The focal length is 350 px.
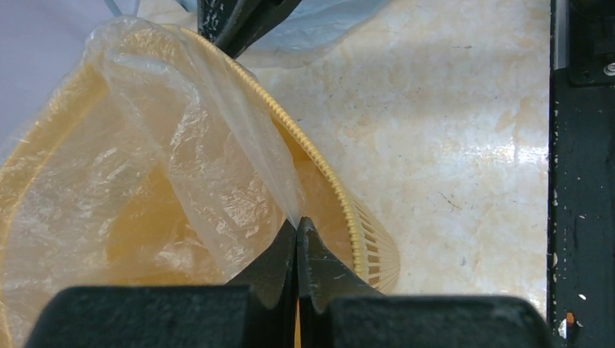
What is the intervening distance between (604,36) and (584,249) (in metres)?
0.227

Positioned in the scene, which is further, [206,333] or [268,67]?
[268,67]

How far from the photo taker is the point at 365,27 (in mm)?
505

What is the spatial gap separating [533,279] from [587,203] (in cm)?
9.4

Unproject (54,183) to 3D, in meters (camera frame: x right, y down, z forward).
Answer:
(-0.189, 0.007, 0.255)

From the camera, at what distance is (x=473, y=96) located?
0.428m

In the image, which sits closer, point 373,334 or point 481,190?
point 373,334

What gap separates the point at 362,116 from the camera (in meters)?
0.476

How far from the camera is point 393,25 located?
1.606ft

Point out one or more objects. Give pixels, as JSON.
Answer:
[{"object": "bag", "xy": [193, 165]}]

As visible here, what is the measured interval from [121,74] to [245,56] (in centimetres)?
37.8

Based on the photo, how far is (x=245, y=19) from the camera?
24.6 cm

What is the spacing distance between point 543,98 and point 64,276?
0.499 metres

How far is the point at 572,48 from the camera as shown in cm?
39.1

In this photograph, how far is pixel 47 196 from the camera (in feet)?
0.836

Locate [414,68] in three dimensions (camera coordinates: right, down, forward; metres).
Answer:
(0.140, -0.138, 0.464)

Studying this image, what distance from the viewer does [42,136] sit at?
0.245 metres

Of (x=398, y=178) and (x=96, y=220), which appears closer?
(x=96, y=220)
